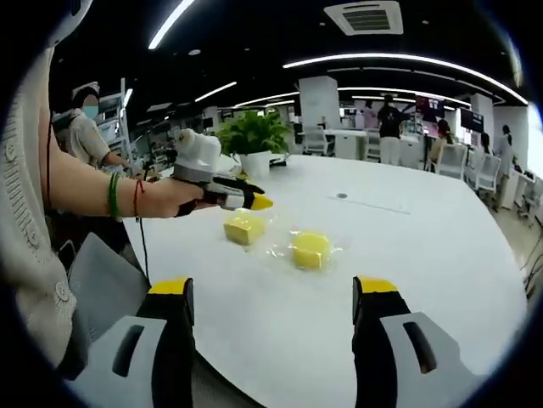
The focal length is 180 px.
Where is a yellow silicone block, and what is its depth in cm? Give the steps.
Pixel: (311, 246)
Endpoints: (293, 250), (330, 250)
Size in pixels = 330 - 293 = 37 px
Physical size: about 7.1 cm
Distance from the camera = focal length * physical size / size in pixels = 180 * 7.1 / 37 = 34.5 cm
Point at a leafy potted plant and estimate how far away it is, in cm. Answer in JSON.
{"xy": [251, 136], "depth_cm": 74.3}
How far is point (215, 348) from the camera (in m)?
0.184
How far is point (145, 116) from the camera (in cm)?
436.7
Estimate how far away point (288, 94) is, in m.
5.130
